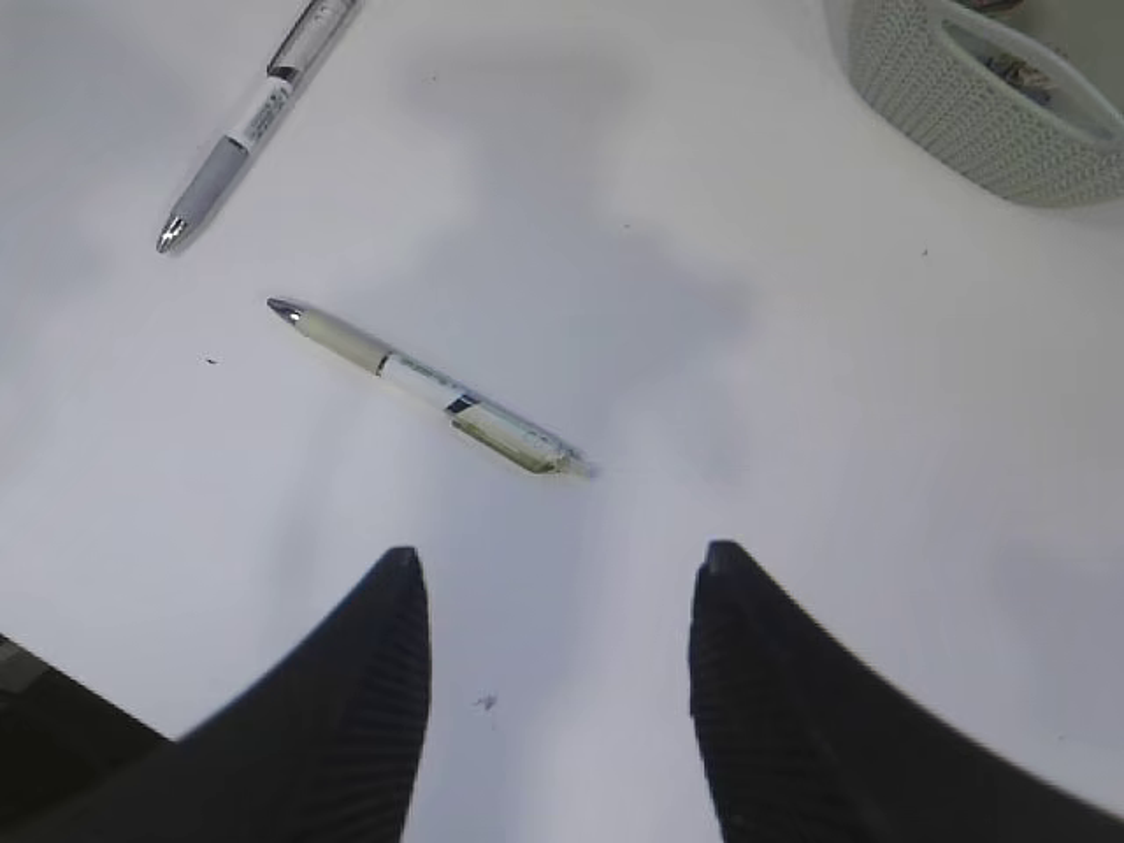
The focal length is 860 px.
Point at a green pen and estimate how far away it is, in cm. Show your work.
Location: (425, 385)
Edge pixels: (268, 304), (585, 477)
Span in the image = √((585 − 268)² + (477 − 304)²) = 361 px
Real span ≈ 14.9 cm
Distance from the camera = focal length × real span ÷ span in the image = 860 × 14.9 ÷ 361 = 35.5 cm
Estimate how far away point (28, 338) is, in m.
0.35
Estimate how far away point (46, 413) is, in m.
0.35
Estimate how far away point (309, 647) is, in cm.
8.9
